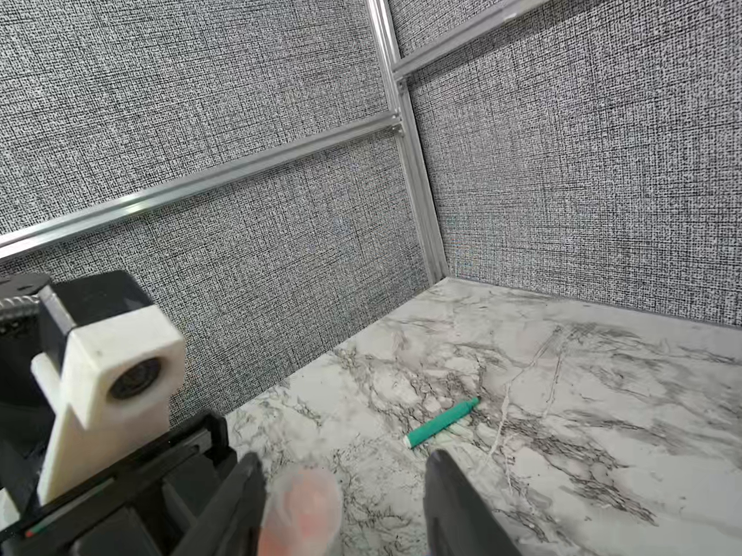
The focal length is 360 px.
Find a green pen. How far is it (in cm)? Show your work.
Position in the image: (443, 421)
Edge pixels: (406, 444), (479, 398)
Apparent size = √((479 − 406)² + (444 − 398)²) = 86 px
Actual size ≈ 11.7 cm
Distance = focal length × actual size / apparent size = 360 × 11.7 / 86 = 49.0 cm
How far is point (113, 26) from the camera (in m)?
0.586
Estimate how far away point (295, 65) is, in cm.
73.9
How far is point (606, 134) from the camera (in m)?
0.567
